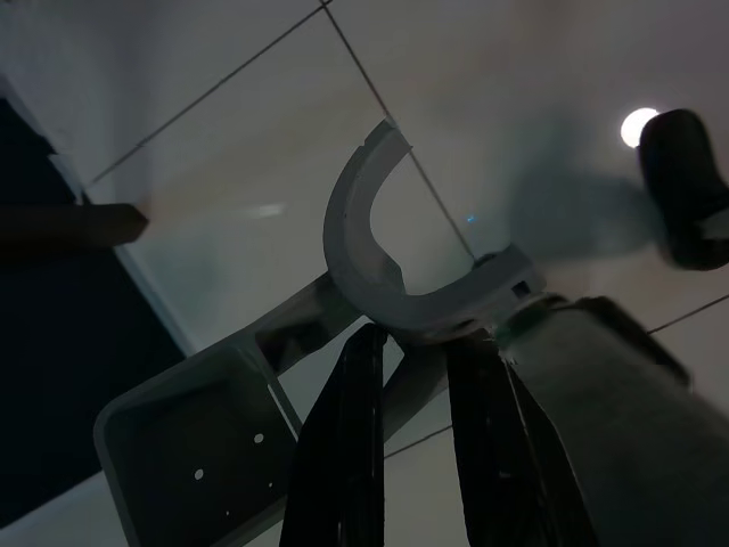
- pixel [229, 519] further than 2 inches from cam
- Yes
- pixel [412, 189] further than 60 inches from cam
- No
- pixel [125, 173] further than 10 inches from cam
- Yes
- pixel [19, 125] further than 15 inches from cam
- Yes
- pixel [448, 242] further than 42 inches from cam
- No
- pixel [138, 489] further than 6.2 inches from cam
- No
